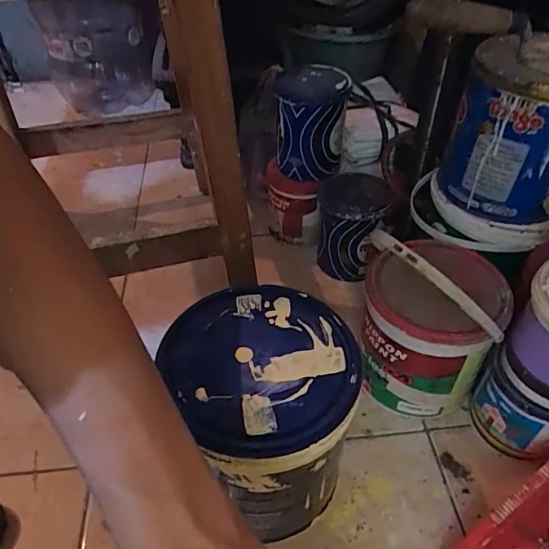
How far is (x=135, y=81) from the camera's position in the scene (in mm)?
1074

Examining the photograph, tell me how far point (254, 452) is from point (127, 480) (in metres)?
0.157

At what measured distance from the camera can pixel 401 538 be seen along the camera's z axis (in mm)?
487

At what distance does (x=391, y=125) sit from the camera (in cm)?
78.5

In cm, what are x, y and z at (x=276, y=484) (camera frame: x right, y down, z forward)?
(0.2, 17.2, 38.7)

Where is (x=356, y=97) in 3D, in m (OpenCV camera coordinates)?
(0.139, -0.301, 0.800)

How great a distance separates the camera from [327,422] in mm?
365

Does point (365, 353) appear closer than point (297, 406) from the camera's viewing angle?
No

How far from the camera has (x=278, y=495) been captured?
40.6 cm

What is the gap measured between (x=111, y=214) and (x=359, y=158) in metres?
0.466

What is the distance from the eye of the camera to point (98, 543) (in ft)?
1.625

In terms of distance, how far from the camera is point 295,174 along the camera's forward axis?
28.07 inches

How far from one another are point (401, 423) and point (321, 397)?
239 millimetres

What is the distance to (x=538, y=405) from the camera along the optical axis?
464 millimetres

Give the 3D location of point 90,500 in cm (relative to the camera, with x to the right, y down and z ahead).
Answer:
(-20.2, 24.7, 51.5)

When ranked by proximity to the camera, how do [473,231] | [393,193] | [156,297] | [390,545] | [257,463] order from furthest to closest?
1. [156,297]
2. [393,193]
3. [473,231]
4. [390,545]
5. [257,463]

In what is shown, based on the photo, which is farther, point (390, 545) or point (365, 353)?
point (365, 353)

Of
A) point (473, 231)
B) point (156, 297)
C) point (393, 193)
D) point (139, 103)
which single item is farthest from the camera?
point (139, 103)

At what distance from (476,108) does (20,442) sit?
2.109 ft

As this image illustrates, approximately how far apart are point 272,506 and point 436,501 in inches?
8.14

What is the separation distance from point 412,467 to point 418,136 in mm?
447

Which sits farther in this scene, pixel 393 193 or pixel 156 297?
pixel 156 297

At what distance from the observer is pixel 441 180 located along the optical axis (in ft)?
1.891
